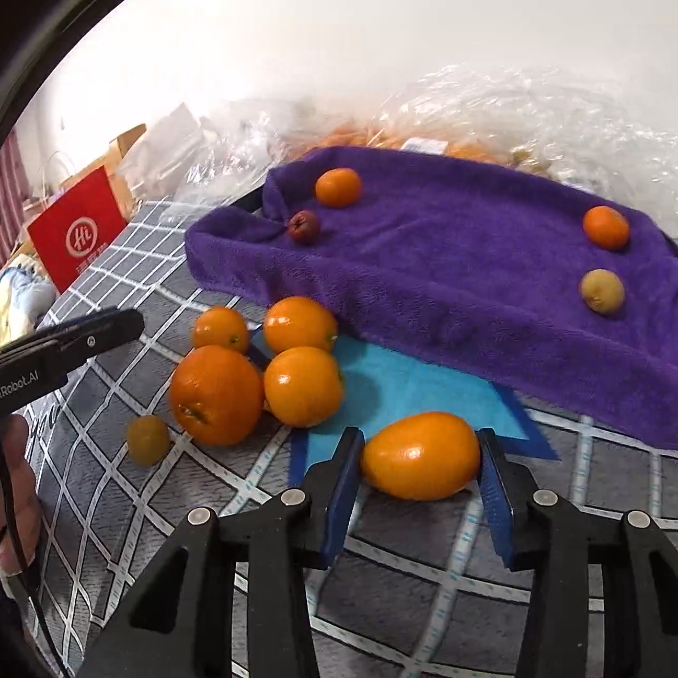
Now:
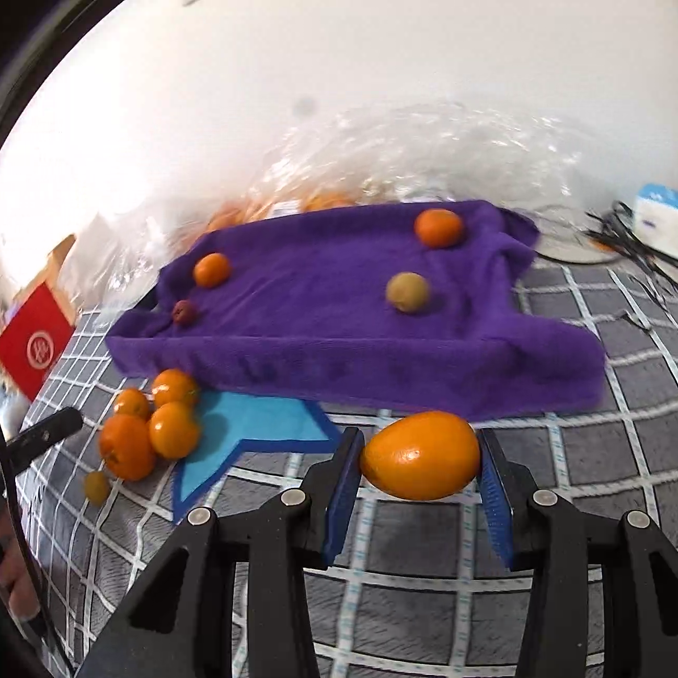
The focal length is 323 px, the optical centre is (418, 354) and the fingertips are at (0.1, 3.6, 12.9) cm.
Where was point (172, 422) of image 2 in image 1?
[307, 376]
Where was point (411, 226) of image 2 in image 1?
[579, 214]
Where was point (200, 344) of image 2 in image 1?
[361, 274]
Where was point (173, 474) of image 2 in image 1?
[286, 447]
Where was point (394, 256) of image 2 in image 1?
[560, 239]
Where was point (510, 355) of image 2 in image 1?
out of view
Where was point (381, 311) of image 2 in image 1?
[567, 299]
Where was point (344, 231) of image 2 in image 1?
[500, 192]
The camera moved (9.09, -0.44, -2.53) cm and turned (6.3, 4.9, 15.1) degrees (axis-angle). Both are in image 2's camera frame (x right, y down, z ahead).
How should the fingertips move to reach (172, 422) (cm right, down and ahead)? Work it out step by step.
In image 1: (307, 376)
Lens distortion: too large to triangulate
Depth ≈ 13.7 cm
Right of the camera ≈ -13.6 cm
Down from the camera ≈ 3.7 cm
From the fingertips = (right, down, depth) - fingertips = (-13.6, 3.7, 13.7) - (0.1, 3.6, 12.9) = (-13.7, 0.1, 0.8) cm
Between the fingers? no
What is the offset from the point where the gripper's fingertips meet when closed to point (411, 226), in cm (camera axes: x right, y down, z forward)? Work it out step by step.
In image 1: (579, 214)
Lens distortion: too large to triangulate
Depth ≈ 29.4 cm
Right of the camera ≈ -0.7 cm
Down from the camera ≈ -12.4 cm
From the fingertips = (right, down, depth) - fingertips = (-0.7, -12.4, 29.4) - (0.1, 3.6, 12.9) = (-0.8, -16.0, 16.5) cm
Between the fingers? no
